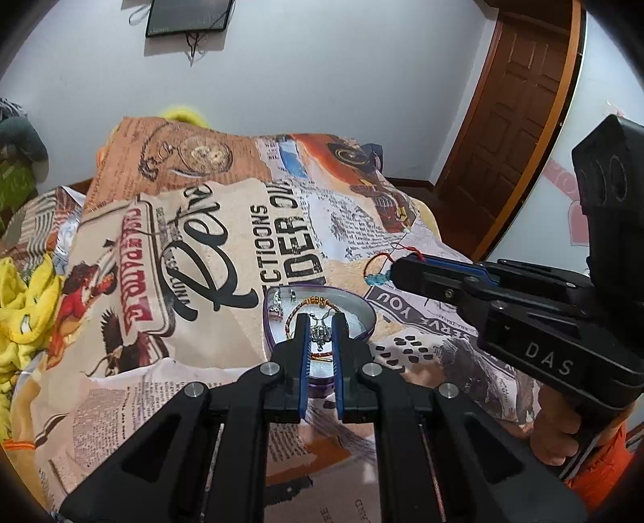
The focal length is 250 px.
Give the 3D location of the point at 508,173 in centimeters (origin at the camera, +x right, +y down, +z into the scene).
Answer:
(138.9, -64.2, 137.5)

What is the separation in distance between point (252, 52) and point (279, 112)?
0.403 m

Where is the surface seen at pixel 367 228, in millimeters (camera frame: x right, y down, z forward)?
(71, -50, 388)

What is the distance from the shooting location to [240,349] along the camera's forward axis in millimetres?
195

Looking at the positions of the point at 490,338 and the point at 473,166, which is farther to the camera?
the point at 473,166

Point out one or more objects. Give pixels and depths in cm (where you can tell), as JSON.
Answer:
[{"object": "tin", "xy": [364, 312], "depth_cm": 21.9}, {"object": "silver pendant", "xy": [321, 333]}]

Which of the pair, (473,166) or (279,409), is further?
(473,166)

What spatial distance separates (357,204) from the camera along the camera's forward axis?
0.437 m

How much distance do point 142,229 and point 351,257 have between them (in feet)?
0.963

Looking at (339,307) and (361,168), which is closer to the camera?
(339,307)

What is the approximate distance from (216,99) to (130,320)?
4.205 feet

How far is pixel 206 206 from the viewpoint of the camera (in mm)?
299

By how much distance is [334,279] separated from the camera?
0.278 meters

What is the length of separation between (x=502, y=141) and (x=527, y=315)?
205.4cm

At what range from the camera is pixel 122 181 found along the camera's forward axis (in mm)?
344

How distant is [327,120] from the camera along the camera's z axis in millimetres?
1359

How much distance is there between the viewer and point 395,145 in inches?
67.34

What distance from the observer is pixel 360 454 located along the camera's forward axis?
0.131 m
